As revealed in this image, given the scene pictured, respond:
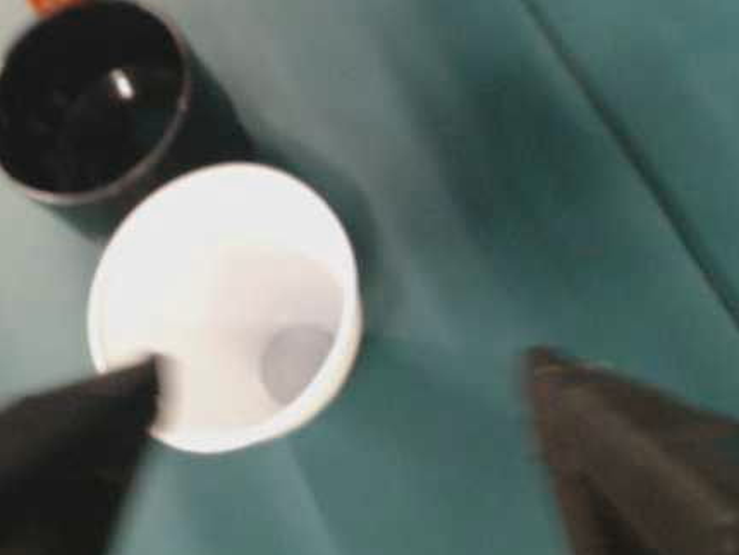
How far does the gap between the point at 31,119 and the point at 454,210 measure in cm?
14.4

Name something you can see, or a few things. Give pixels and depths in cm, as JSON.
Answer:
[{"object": "holder", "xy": [90, 98], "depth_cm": 38.4}, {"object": "paper cup", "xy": [227, 304], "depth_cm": 34.2}]

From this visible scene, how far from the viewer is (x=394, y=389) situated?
346mm

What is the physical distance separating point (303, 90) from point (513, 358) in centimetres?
12.6

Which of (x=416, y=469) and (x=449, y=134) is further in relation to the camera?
(x=449, y=134)

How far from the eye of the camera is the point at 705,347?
1.071ft

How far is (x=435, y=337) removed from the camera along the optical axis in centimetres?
34.9

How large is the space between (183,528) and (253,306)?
0.08 m

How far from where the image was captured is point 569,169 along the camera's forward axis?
0.36 m

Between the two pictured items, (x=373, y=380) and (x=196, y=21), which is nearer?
(x=373, y=380)

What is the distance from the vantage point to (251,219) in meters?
0.32

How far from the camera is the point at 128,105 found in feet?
1.27

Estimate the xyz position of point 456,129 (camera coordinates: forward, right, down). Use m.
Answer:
(0.371, 0.029, -0.050)

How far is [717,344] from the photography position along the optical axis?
1.069 ft

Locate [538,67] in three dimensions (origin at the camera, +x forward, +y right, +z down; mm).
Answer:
(372, 57, -71)

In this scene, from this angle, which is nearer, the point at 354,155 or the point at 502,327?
the point at 502,327

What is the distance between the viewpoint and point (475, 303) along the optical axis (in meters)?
0.35

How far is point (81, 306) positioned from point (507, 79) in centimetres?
16.9
